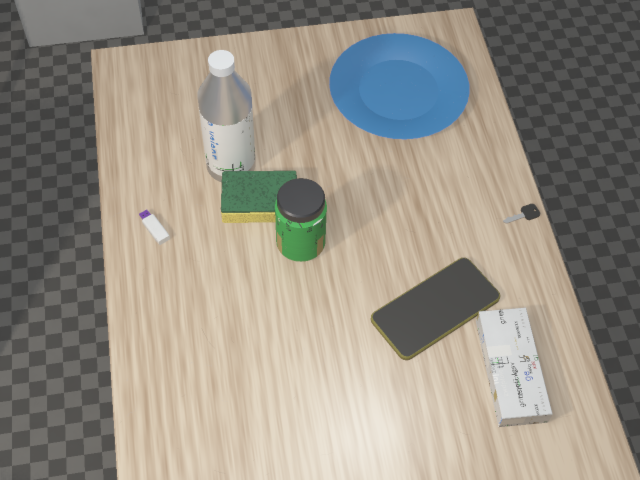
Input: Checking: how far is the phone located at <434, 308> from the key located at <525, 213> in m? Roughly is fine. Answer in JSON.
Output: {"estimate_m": 0.2}
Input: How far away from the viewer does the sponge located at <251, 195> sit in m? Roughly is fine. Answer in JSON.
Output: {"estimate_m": 1.2}
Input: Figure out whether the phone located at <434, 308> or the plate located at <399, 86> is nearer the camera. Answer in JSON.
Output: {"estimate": "phone"}
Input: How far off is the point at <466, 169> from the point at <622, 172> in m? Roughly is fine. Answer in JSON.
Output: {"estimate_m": 1.2}
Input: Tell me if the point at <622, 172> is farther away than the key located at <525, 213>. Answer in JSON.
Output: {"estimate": true}
